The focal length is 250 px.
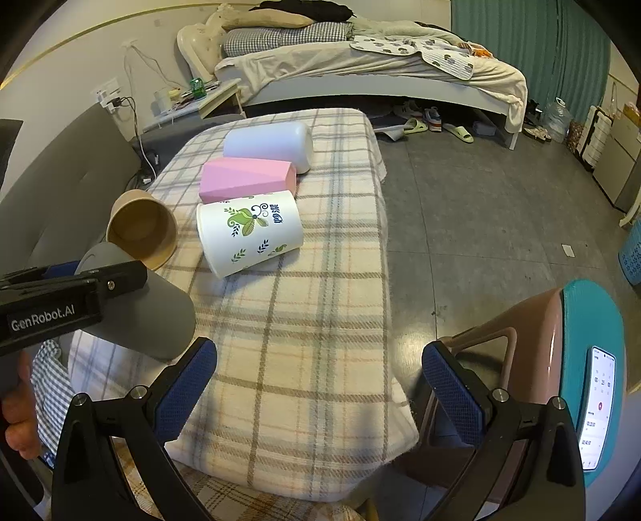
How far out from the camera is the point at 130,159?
726mm

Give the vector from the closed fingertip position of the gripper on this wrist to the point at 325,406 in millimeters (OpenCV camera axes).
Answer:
(3, 59, 25)

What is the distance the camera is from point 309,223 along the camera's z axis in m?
0.253

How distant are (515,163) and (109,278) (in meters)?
1.834

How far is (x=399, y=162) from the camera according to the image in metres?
1.142

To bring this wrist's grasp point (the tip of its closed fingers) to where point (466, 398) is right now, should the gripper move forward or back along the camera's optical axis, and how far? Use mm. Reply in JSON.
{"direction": "back", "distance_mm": 64}

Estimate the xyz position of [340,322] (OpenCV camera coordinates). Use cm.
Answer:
(1.6, 4.1, 18.9)

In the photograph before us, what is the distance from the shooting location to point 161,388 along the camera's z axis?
65mm

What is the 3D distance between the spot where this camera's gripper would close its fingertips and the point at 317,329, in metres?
0.060

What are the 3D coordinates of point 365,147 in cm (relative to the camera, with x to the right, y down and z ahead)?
(6.8, -18.1, 32.9)

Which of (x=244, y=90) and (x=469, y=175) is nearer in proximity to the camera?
(x=469, y=175)

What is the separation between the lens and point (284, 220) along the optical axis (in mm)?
194

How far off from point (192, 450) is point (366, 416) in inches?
5.52

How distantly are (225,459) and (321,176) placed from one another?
31.6 cm

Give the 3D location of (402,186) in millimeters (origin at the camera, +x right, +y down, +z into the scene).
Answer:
(377, -376, 1034)

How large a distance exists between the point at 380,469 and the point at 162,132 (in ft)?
3.826

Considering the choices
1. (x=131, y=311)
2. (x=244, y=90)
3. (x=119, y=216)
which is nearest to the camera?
(x=131, y=311)

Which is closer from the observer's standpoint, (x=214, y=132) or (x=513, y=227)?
(x=214, y=132)

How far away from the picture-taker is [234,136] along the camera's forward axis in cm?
26.3

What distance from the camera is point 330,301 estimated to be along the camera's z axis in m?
0.201

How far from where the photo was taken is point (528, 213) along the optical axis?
2.865 ft

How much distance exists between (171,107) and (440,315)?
153.9 cm

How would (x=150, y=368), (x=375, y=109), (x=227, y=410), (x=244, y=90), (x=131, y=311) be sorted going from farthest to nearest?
(x=375, y=109) > (x=244, y=90) > (x=150, y=368) > (x=227, y=410) > (x=131, y=311)

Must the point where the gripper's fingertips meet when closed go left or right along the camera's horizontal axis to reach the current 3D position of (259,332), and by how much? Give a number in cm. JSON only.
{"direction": "left", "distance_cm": 5.1}

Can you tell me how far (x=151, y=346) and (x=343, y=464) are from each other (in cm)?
17.1

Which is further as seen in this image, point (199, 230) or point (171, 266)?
point (171, 266)

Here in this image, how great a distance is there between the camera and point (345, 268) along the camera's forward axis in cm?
21.6
